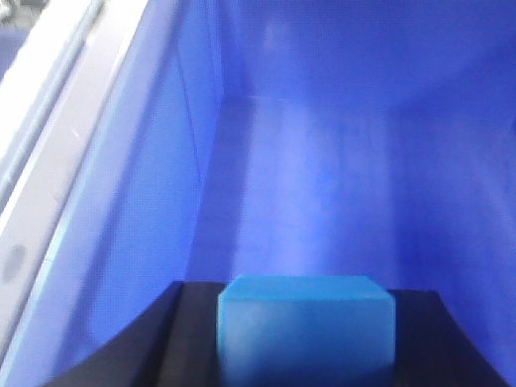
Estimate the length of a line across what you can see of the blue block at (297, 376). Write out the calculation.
Actual size ≈ 3.3 cm
Edges: (221, 376), (394, 376)
Size in the image = 394 - 221 = 173 px
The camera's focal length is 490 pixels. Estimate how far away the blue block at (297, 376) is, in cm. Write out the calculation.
Distance = focal length × actual size / size in the image = 490 × 3.3 / 173 = 9.3 cm
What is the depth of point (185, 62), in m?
0.353
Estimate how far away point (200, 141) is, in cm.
42.2
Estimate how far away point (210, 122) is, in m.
0.460
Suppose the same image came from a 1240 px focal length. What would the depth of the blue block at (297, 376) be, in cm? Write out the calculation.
Distance = focal length × actual size / size in the image = 1240 × 3.3 / 173 = 23.7 cm
